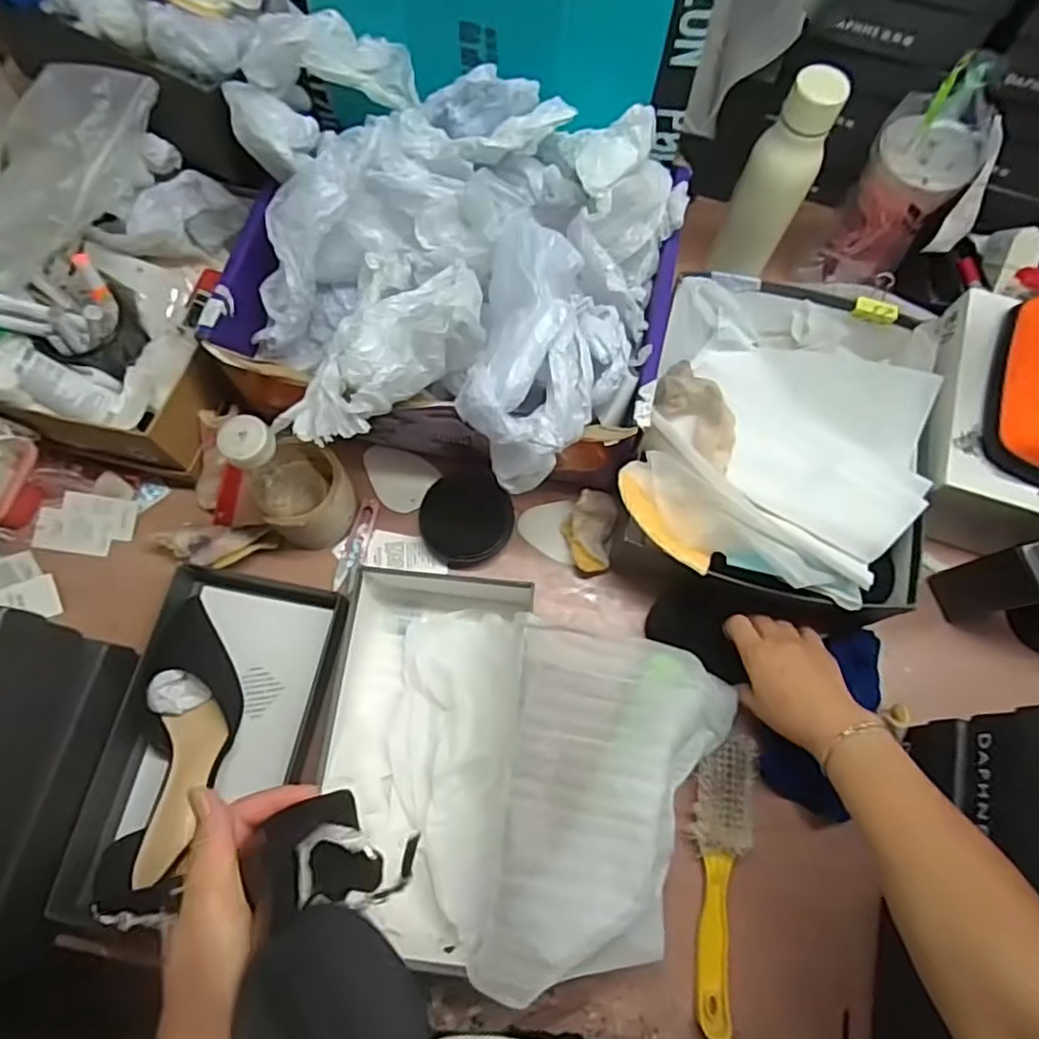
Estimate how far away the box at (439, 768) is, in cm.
55.9
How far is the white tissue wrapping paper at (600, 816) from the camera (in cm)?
50.8
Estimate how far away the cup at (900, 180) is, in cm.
63.6
